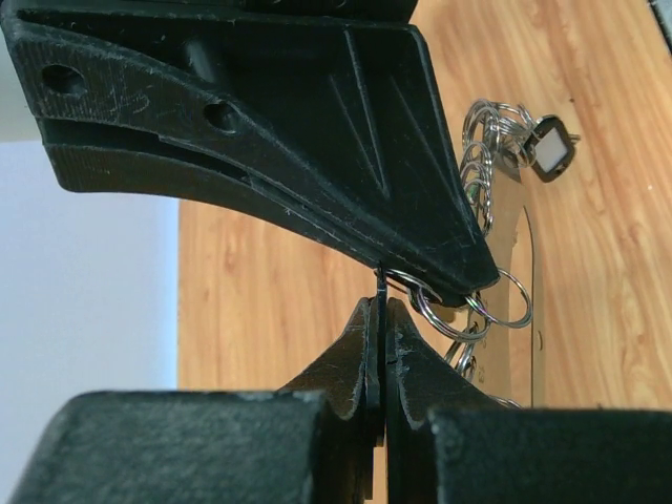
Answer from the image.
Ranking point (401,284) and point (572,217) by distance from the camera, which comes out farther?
point (572,217)
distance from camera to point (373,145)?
about 4.7 inches
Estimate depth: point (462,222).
about 4.8 inches
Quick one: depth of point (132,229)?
about 30.2 inches
